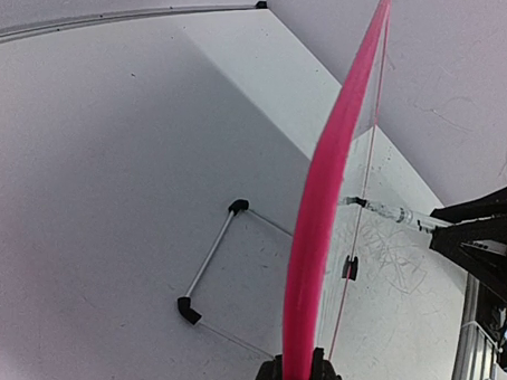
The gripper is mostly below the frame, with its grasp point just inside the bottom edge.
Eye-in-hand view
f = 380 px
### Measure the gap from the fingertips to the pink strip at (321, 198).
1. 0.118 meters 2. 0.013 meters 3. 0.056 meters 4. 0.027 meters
3

